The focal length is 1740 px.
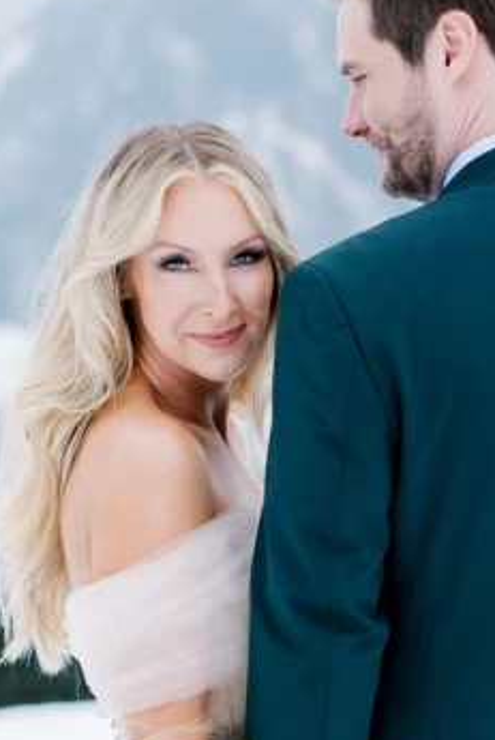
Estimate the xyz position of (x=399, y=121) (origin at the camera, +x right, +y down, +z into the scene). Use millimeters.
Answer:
(135, -219, 1562)

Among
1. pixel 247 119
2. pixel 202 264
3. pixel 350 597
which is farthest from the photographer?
pixel 247 119

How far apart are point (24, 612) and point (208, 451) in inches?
10.4

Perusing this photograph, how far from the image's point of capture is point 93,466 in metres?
1.66

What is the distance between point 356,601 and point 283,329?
9.1 inches

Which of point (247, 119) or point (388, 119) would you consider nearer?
point (388, 119)

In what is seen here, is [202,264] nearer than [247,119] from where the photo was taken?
Yes

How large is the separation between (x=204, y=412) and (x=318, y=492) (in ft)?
1.50

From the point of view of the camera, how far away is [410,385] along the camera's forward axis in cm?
141

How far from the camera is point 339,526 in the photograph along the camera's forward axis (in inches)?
55.2

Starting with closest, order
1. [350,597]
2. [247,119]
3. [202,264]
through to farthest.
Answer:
[350,597] → [202,264] → [247,119]

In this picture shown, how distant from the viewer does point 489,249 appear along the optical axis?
1.44m

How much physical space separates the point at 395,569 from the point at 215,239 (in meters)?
0.42

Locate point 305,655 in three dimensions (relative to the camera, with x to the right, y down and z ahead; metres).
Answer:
(0.05, 0.24, 1.43)

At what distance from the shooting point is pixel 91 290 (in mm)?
1727

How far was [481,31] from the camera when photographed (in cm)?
152

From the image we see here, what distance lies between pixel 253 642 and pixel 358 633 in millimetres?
105

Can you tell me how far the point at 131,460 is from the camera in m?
1.64

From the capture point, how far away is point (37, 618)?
1.84 metres

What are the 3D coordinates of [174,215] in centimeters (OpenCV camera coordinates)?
(-7, -15, 172)

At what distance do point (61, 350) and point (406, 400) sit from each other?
1.55 ft

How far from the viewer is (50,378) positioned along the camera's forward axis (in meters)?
1.75
